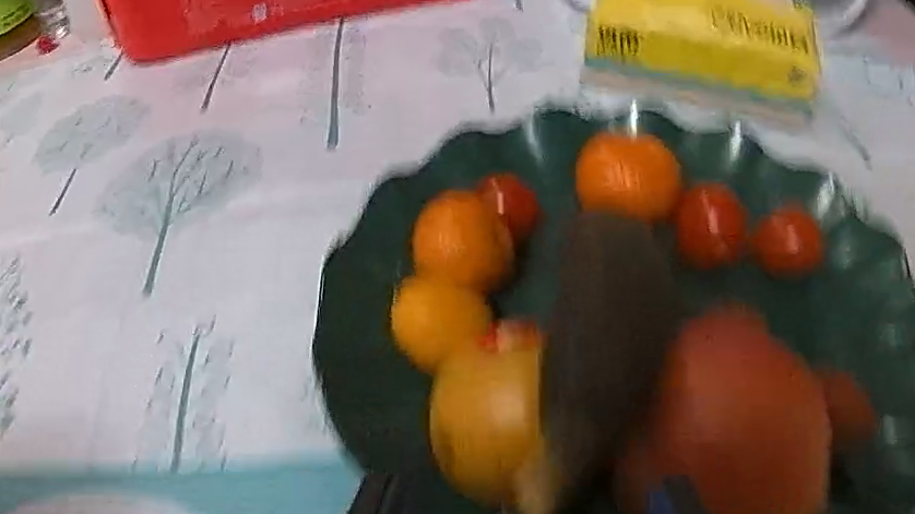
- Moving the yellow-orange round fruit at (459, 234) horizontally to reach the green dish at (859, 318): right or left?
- Right
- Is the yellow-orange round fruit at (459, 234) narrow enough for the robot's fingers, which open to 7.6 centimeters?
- Yes
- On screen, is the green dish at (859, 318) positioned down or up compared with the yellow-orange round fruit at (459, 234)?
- Down
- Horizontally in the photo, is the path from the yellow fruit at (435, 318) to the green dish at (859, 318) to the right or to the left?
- Right
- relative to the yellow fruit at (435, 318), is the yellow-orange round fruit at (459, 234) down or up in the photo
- Up
